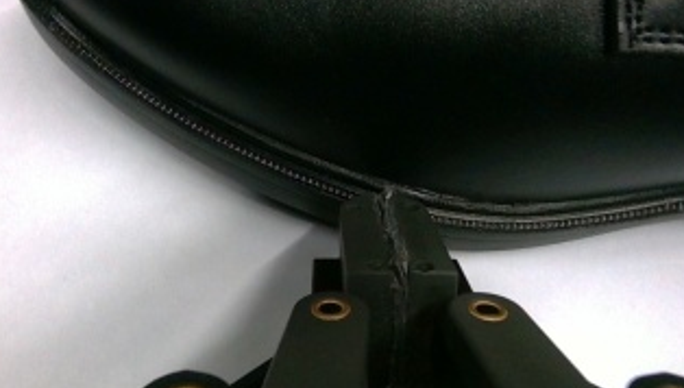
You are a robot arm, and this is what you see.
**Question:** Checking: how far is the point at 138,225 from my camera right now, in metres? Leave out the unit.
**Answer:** 0.130

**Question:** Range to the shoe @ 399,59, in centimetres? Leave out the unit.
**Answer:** 11.0

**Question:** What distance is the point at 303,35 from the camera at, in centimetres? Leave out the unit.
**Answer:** 11.1

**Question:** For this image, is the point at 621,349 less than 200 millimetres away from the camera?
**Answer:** yes

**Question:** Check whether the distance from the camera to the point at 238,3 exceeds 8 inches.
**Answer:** no

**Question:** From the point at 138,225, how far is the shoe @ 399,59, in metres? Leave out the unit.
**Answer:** 0.083

